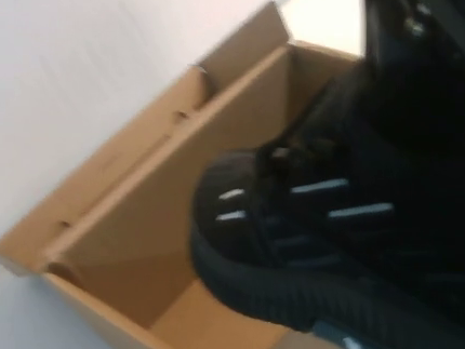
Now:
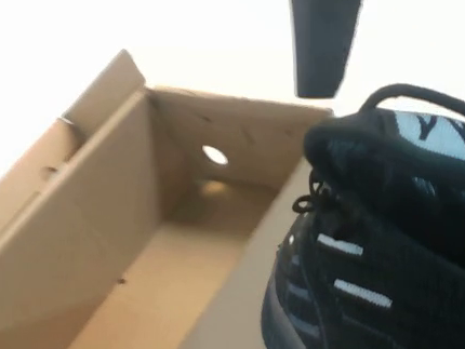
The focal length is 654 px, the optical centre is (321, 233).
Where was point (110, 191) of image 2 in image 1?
[243, 141]
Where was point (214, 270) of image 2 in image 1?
hidden
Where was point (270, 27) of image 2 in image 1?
hidden
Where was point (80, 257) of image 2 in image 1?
hidden
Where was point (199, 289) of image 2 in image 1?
hidden
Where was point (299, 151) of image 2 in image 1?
hidden
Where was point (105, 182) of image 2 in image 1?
[240, 131]
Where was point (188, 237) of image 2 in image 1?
hidden
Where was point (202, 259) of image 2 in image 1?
hidden
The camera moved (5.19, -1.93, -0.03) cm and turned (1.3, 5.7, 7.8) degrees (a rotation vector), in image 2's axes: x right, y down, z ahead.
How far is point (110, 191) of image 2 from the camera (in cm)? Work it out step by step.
Same point in image 1: (243, 141)
Lens distortion: small
With the camera's turn undone = (243, 141) rotated by (-1.3, -5.7, -7.8) degrees = (165, 171)
Disparity in x = 165 - 110 = 55 px
Pixels from centre = 165 - 321 = -156 px
Depth = (focal length * move right - pixels from centre * move ahead) / disparity = (654 * 5.19 - (-156) * (-0.03)) / 55 = (3394.26 - 4.68) / 55 = 3389.58 / 55 = 61.6 cm
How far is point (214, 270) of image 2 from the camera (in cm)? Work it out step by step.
Same point in image 1: hidden, so can't triangulate
Depth ≈ 63.5 cm
